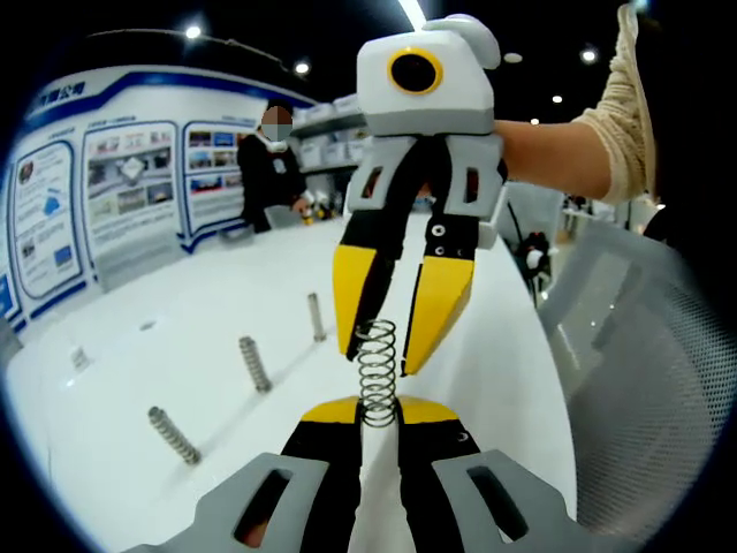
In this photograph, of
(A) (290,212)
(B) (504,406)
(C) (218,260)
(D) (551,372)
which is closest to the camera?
(B) (504,406)

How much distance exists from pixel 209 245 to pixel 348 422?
2.400 m

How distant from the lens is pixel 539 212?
3.872 feet

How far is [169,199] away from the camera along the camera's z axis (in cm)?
143.3

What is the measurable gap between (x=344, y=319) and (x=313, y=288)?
13.64 inches

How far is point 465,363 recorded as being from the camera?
22.4cm

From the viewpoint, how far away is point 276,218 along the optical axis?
131.2 cm

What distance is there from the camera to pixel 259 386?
19.3 cm

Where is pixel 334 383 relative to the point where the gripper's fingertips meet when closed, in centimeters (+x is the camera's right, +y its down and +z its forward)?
(-3.8, 3.5, 9.5)

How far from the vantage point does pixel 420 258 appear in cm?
57.0

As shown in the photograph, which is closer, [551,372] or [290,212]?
[551,372]

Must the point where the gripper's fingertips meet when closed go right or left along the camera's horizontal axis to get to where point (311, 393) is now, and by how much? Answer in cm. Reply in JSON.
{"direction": "left", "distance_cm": 5.8}

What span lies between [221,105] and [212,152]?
55.6cm

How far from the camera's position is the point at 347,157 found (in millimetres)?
2401

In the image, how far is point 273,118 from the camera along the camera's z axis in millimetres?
1026

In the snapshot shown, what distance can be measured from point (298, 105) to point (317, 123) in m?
0.864

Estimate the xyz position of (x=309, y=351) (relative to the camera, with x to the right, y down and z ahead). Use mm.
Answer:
(-70, 78, 258)

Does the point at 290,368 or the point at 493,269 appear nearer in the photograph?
the point at 290,368

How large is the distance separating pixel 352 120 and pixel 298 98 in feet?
3.958

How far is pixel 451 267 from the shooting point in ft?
0.286

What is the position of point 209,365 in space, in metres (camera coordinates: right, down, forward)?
(-0.189, 0.097, 0.224)

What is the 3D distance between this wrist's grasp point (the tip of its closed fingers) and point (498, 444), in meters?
0.107

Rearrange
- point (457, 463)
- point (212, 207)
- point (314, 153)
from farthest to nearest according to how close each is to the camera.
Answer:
point (314, 153) → point (212, 207) → point (457, 463)

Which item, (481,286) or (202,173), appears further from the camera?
(202,173)

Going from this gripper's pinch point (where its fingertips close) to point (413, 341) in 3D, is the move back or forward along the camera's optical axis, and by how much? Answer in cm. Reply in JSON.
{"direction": "back", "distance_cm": 3.0}

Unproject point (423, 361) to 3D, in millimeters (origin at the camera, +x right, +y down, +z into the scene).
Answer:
(19, 29, 86)

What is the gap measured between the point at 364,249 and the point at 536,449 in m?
0.185
